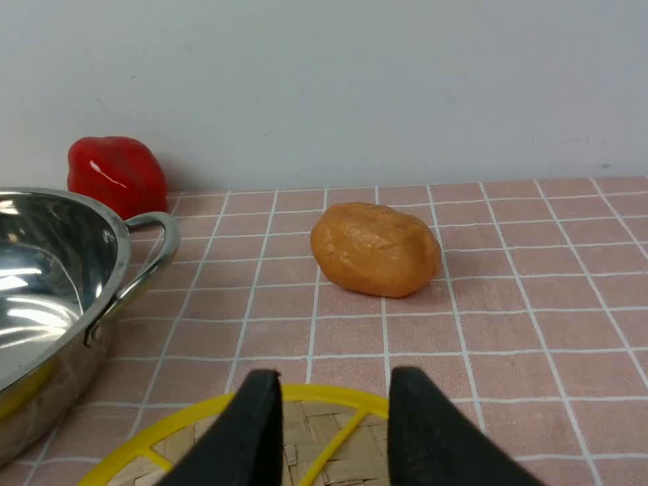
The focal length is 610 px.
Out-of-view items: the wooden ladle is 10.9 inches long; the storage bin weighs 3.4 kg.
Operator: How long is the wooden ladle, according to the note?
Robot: The wooden ladle is 10.9 inches long.
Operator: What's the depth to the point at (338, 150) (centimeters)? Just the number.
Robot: 57.9
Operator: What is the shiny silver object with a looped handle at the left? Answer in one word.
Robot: Bowl
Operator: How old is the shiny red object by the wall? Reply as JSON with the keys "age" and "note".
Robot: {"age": null, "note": "The photo can't show how old the red object is."}
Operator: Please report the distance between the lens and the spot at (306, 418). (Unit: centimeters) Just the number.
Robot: 31.3
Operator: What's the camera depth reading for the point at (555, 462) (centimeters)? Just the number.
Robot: 29.6
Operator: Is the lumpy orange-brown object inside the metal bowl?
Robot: No, it is sitting on the tiled surface.
